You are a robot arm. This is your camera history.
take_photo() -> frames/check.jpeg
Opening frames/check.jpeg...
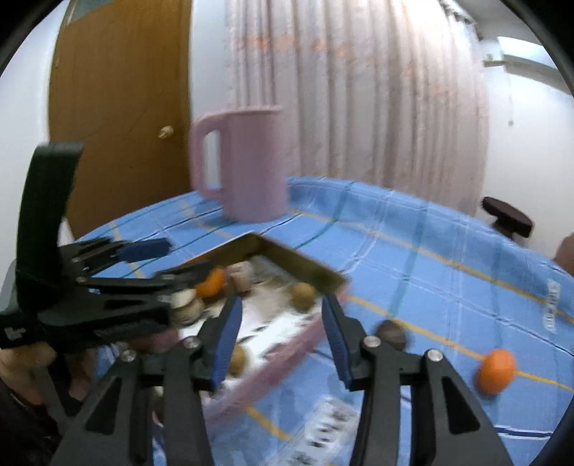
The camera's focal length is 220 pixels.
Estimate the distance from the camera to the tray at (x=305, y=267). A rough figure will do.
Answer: 239mm
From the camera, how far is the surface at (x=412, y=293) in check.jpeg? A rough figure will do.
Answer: 230mm
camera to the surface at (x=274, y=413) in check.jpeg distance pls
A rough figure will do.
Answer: 129mm
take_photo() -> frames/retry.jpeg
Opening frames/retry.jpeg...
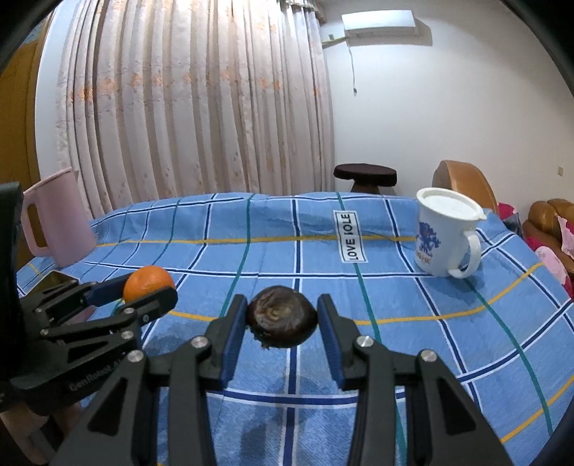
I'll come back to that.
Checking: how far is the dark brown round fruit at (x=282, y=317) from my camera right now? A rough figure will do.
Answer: 110mm
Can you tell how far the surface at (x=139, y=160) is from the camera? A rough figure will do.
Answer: 903mm
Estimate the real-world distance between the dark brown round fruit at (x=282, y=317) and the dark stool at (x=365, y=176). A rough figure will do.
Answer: 1933mm
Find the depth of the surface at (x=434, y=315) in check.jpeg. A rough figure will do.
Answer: 195mm
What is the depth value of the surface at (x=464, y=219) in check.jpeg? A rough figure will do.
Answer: 276mm
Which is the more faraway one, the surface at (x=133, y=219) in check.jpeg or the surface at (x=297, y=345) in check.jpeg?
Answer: the surface at (x=133, y=219) in check.jpeg
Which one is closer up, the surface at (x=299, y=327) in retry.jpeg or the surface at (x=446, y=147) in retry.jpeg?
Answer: the surface at (x=299, y=327) in retry.jpeg
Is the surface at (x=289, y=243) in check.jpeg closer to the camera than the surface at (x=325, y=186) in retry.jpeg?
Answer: yes
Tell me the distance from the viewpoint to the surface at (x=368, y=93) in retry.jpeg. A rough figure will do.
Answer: 1812mm
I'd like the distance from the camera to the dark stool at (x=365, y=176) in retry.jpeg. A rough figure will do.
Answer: 1768mm
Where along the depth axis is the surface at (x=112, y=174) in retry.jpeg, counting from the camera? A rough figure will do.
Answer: 815mm
